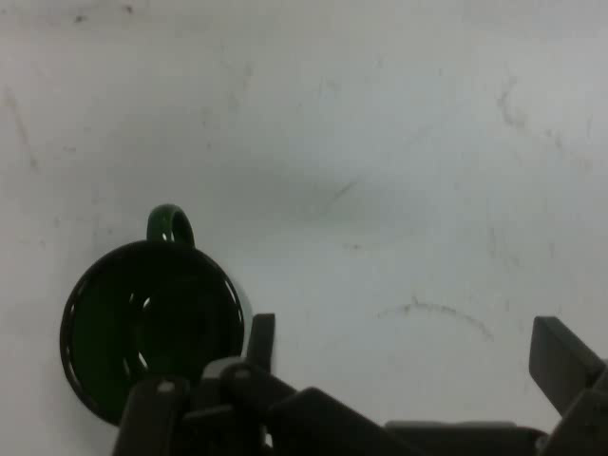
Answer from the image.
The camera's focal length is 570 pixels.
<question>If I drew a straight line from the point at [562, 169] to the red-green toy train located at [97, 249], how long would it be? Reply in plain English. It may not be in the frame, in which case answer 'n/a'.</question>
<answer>n/a</answer>
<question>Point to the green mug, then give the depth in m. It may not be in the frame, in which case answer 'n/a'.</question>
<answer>[153, 328], 0.351 metres</answer>
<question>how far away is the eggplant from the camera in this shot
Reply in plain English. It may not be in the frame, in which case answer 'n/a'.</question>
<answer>n/a</answer>
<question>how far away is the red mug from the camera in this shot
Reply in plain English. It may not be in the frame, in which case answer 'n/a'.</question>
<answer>n/a</answer>
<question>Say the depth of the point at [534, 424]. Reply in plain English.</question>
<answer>0.346 metres, roughly.</answer>
